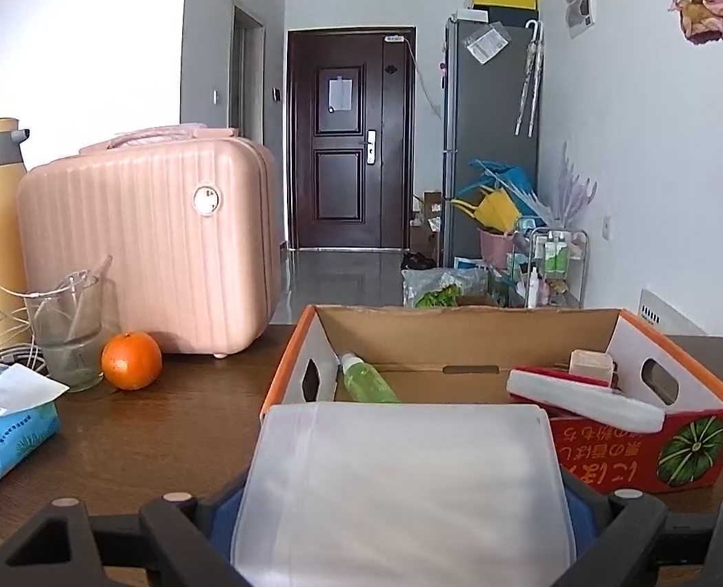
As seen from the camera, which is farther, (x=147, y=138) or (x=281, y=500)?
(x=147, y=138)

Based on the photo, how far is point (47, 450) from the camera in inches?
14.63

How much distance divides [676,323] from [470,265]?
5.776 ft

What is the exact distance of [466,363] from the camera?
20.36 inches

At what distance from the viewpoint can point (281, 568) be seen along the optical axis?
0.095 m

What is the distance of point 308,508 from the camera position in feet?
0.355

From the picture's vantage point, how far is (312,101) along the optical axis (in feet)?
15.079

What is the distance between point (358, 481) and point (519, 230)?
7.302ft

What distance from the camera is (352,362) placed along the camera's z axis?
0.484m

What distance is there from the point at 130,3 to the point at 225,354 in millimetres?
2788

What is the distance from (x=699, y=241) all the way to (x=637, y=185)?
1.466 feet

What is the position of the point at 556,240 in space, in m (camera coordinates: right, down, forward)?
(0.743, -0.215, 1.883)

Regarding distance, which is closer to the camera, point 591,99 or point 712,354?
point 712,354

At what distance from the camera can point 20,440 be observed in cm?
34.1

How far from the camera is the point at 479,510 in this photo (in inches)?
4.15

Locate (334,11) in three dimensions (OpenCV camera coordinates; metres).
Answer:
(-0.298, -2.635, 4.302)

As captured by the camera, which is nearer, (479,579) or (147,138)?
(479,579)

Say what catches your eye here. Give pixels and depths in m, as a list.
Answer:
- red cardboard box (636, 456): 0.292 m
- pink case (152, 250): 0.512 m
- green bottle (365, 383): 0.437 m
- translucent plastic box (408, 498): 0.110 m
